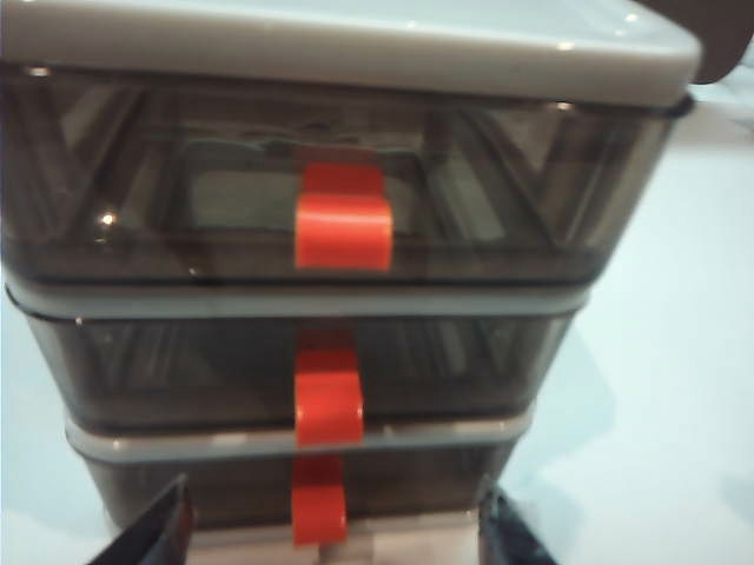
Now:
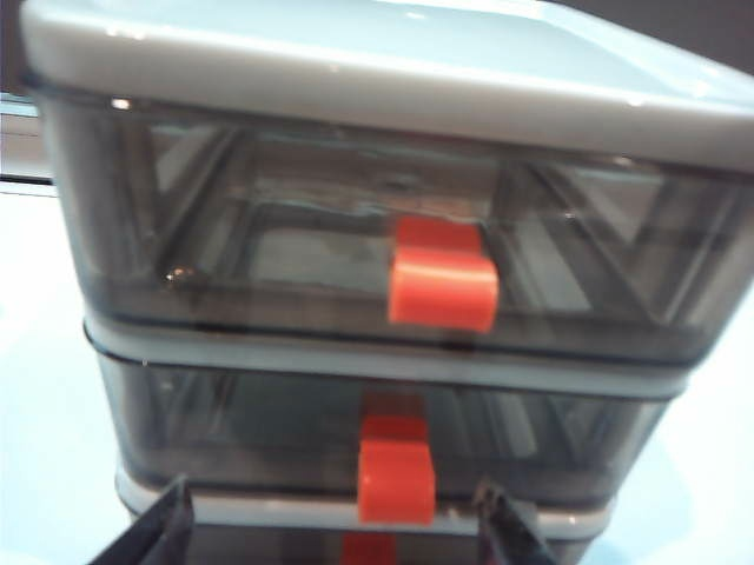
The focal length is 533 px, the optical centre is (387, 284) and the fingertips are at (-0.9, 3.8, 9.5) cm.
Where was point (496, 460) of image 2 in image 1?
[431, 379]
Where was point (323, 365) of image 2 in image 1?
[248, 310]
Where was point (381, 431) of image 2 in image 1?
[313, 364]
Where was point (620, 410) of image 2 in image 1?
[533, 326]
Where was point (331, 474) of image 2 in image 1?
[273, 406]
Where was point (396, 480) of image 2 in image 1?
[327, 409]
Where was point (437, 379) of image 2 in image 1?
[357, 314]
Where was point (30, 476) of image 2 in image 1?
out of view
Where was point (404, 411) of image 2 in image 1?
[335, 343]
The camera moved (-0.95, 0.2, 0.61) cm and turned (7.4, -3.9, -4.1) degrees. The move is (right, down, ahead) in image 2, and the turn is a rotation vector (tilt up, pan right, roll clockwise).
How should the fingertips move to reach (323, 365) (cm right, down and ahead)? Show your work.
Match in image 1: (248, 310)
Lens distortion: small
With the camera's turn undone = (248, 310) rotated by (-7.4, 3.9, 4.1) degrees = (281, 370)
Parallax in x = 281 - 323 = -42 px
Pixels from centre = 281 - 387 = -106 px
Depth = (focal length · move right - pixels from centre · move ahead) / parallax = (533 · (-0.95) - (-106) · 0.61) / (-42) = (-506.35 - (-64.66)) / (-42) = -441.69 / (-42) = 10.5 cm
Right of the camera = (x - centre x) · depth / focal length = (323 - 387) · 10.5 / 533 = -1.3 cm
Down from the camera = (y - centre y) · depth / focal length = (365 - 284) · 10.5 / 533 = 1.6 cm
From the fingertips = (right, down, depth) - fingertips = (-1.3, 1.6, 10.5) - (-0.9, 3.8, 9.5) = (-0.4, -2.2, 1.0) cm
Would closing now pinch that exact spot? no
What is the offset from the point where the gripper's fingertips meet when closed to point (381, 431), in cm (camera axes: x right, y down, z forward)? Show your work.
Match in image 1: (313, 364)
Lens distortion: small
With the camera's turn undone = (313, 364) rotated by (-7.4, 3.9, 4.1) degrees = (340, 431)
Parallax in x = 340 - 381 = -41 px
Pixels from centre = 340 - 387 = -47 px
Depth = (focal length · move right - pixels from centre · move ahead) / parallax = (533 · (-0.95) - (-47) · 0.61) / (-41) = (-506.35 - (-28.67)) / (-41) = -477.68 / (-41) = 11.7 cm
Right of the camera = (x - centre x) · depth / focal length = (381 - 387) · 11.7 / 533 = -0.1 cm
Down from the camera = (y - centre y) · depth / focal length = (431 - 284) · 11.7 / 533 = 3.2 cm
From the fingertips = (right, down, depth) - fingertips = (-0.1, 3.2, 11.7) - (-0.9, 3.8, 9.5) = (0.8, -0.6, 2.2) cm
Would closing now pinch that exact spot? no
